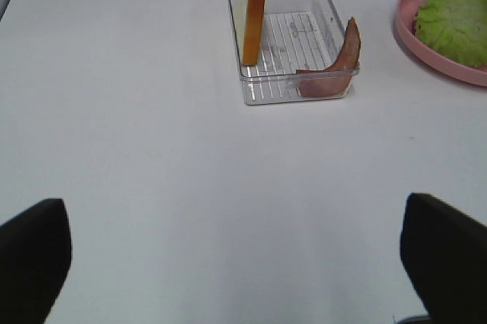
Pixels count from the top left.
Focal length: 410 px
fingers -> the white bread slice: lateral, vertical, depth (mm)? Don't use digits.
right twenty millimetres; up ten millimetres; forward three hundred eighty millimetres
